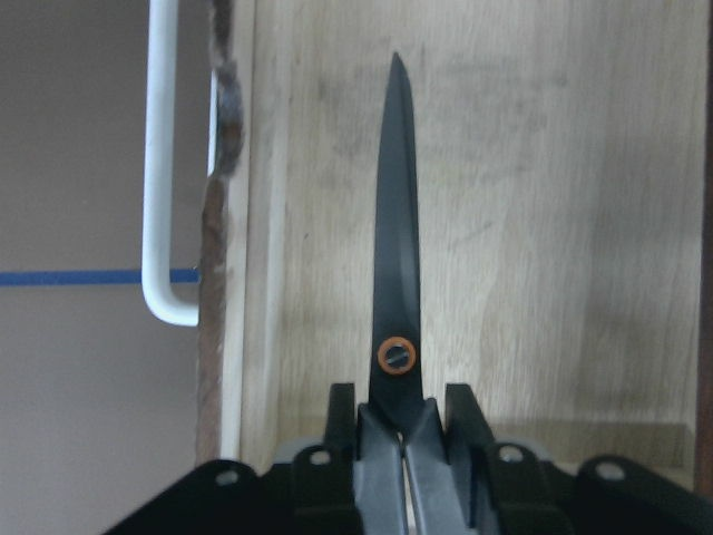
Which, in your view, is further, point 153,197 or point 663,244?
point 663,244

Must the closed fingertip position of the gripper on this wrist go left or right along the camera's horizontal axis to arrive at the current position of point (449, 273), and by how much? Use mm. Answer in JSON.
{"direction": "right", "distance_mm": 33}

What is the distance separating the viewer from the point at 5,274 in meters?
0.353

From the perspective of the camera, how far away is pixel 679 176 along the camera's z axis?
0.866 feet

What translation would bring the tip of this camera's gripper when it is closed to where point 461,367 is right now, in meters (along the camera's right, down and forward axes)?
(0.039, -0.007, 0.101)

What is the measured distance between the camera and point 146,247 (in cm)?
22.7

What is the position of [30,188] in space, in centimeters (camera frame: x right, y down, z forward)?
(-22.8, -5.3, 35.4)

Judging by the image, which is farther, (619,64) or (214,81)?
(619,64)

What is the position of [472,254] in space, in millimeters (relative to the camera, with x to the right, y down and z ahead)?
(57, -6, 262)

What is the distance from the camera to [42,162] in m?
0.354

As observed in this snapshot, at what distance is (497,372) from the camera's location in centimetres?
26.2

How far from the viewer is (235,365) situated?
207 mm

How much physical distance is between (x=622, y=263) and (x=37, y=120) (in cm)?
38.1

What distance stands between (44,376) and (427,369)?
0.891ft

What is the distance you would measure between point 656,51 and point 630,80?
0.020 m

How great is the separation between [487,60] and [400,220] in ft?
0.491

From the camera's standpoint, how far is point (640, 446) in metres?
0.268

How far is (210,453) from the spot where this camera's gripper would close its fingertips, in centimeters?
8.2

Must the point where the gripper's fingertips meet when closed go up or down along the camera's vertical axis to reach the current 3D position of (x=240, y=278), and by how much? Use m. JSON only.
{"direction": "up", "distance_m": 0.054}

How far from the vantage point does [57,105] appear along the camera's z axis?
35.5 cm

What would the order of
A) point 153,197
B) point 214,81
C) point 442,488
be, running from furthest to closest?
point 153,197
point 214,81
point 442,488

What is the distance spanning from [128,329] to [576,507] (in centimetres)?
33.0

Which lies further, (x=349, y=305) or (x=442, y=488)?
(x=349, y=305)

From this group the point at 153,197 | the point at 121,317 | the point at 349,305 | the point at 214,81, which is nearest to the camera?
the point at 214,81

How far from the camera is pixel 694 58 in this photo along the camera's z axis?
10.28 inches

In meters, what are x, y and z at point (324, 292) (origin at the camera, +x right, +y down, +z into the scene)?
(-0.018, 0.013, 0.259)

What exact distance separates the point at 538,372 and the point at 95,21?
1.205ft
